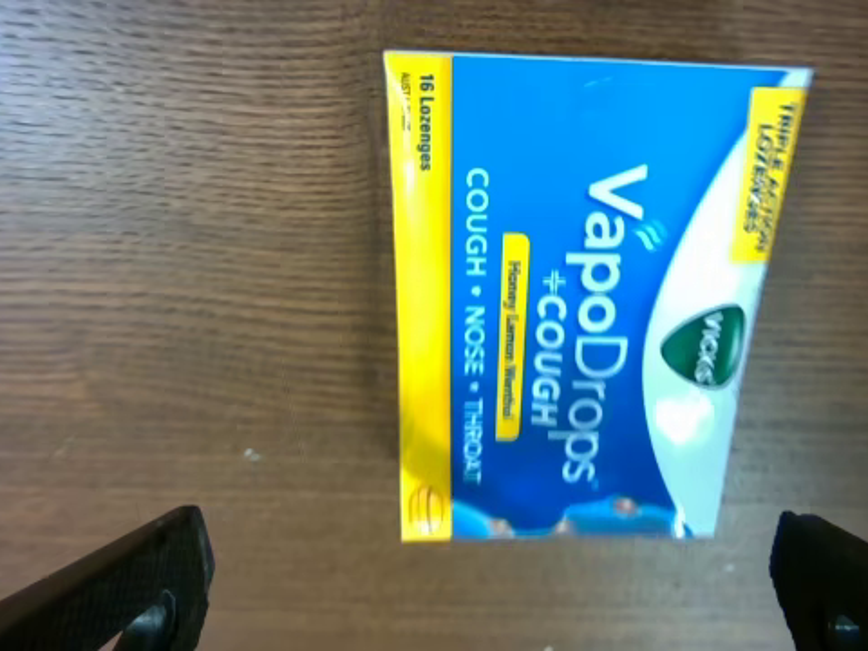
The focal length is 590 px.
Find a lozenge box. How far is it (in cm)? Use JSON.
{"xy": [575, 299], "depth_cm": 12.3}
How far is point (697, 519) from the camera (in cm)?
15.0
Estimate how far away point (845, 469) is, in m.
0.180
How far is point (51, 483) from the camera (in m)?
0.162
